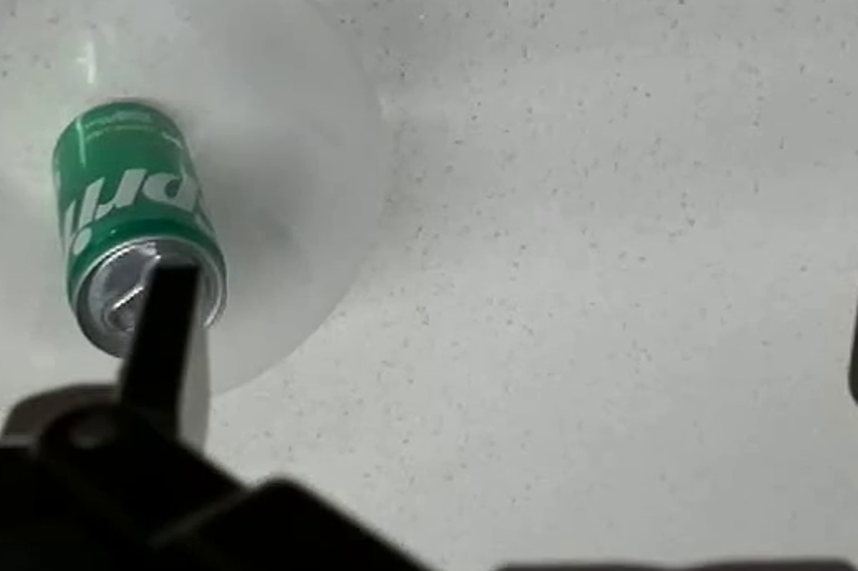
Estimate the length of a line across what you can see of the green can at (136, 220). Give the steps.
Physical size: about 5.2 cm
Opposite edges: (63, 244), (201, 201)
Size in the image = sqrt((201 - 63)^2 + (244 - 201)^2) = 145 px
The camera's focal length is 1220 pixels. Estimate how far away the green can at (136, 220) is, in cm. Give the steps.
Depth = focal length * physical size / size in the image = 1220 * 5.2 / 145 = 43.8 cm
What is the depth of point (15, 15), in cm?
47.5
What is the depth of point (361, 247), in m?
0.511
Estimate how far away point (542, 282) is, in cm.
60.1
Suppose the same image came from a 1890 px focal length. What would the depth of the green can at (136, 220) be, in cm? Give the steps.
Depth = focal length * physical size / size in the image = 1890 * 5.2 / 145 = 67.8 cm
